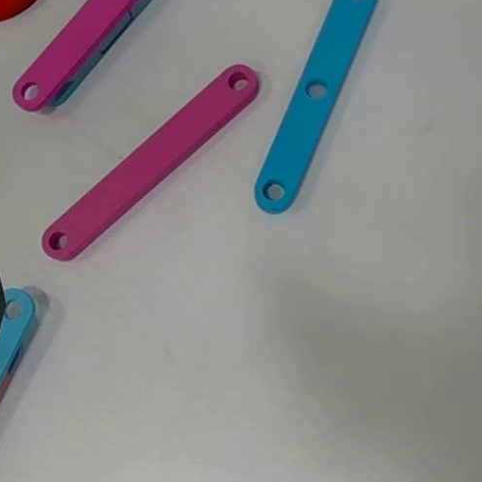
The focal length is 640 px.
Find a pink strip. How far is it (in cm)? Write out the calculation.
Location: (230, 91)
Edge pixels: (47, 254), (253, 71)
Span in the image = sqrt((253 - 47)^2 + (254 - 71)^2) = 276 px
Actual span ≈ 12.8 cm
Distance from the camera = focal length * actual span / span in the image = 640 * 12.8 / 276 = 29.7 cm
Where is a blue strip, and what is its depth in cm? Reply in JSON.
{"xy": [348, 18], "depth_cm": 28.6}
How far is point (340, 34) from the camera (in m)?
0.286
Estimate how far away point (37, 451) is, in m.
0.292
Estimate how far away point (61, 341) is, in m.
0.299
